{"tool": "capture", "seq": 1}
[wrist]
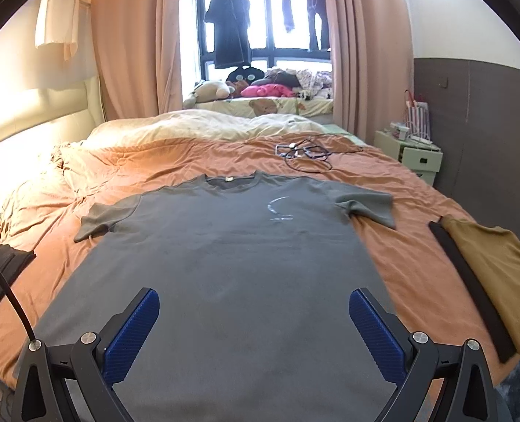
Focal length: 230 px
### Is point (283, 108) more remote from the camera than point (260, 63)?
No.

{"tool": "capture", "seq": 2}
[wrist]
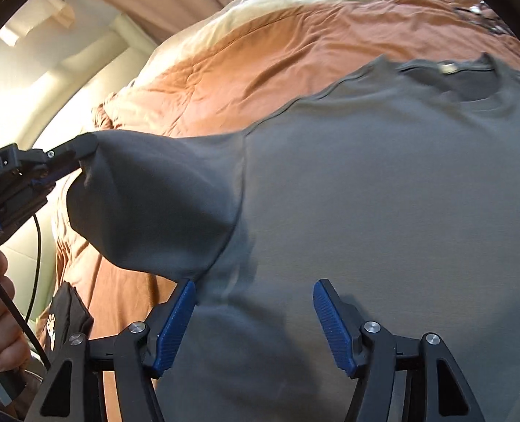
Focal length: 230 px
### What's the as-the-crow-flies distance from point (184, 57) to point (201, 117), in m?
0.40m.

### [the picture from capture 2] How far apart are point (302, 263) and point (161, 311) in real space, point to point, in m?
0.09m.

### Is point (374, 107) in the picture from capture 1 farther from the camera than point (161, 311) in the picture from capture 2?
Yes.

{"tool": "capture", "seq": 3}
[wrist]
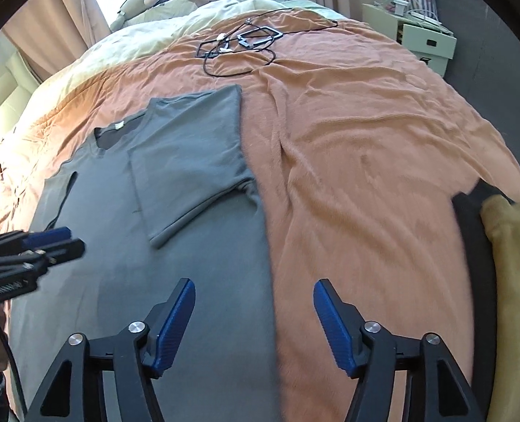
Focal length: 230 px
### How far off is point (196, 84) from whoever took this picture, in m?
0.40m.

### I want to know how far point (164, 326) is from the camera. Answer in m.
0.07m.

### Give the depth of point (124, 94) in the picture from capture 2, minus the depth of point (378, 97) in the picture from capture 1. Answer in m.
-0.73m.

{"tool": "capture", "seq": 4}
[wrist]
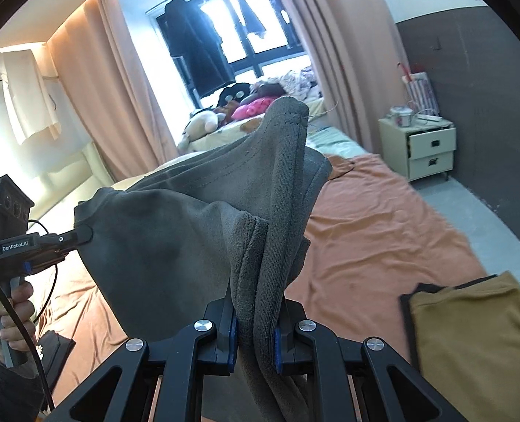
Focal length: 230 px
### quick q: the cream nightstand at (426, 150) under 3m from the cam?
Yes.

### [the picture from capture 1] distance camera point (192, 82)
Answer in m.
1.58m.

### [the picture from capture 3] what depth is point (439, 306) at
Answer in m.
0.14m.

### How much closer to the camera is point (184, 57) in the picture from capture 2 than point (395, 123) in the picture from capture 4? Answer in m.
0.78m.

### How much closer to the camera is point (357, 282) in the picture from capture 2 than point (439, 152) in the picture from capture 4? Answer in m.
1.02m.

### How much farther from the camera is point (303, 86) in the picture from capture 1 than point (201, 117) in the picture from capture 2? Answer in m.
1.30m.

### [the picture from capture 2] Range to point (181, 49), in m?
0.54m.

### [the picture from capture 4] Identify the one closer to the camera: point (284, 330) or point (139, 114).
Point (284, 330).

